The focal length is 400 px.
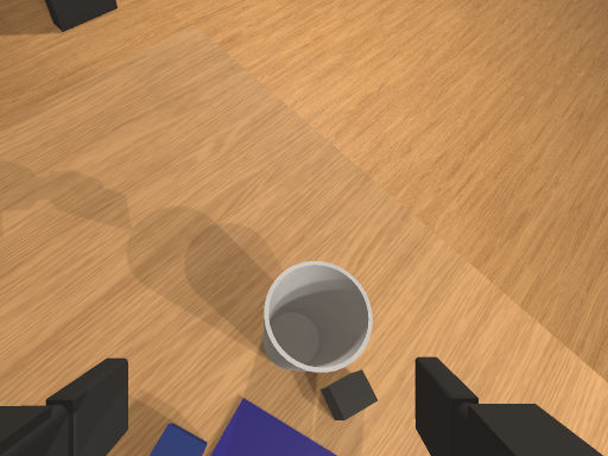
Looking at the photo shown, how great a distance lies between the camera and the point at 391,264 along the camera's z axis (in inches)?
16.28

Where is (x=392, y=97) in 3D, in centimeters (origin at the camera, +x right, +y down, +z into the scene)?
(40.0, -58.8, 181.4)

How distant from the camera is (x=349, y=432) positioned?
338mm

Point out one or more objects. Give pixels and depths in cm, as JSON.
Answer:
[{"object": "block", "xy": [348, 396], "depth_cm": 32.1}, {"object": "cup", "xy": [316, 318], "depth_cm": 35.7}]

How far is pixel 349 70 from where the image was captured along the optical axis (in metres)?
1.83

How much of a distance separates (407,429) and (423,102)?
1.73 metres

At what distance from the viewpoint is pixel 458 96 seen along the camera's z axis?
191.0 cm

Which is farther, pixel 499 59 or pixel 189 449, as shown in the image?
pixel 499 59

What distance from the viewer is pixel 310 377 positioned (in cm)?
35.0

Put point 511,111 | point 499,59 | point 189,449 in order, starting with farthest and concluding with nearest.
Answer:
1. point 499,59
2. point 511,111
3. point 189,449

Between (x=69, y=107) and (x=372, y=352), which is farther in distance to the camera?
(x=69, y=107)

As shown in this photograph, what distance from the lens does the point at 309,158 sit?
44.8 centimetres

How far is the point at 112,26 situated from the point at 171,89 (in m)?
1.52

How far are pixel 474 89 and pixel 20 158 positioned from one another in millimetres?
2014

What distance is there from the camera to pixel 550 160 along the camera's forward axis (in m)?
1.86

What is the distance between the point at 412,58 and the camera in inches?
77.00

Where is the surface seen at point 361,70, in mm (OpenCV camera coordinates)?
(265, -724, 1847)

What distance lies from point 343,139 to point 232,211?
52.02 inches
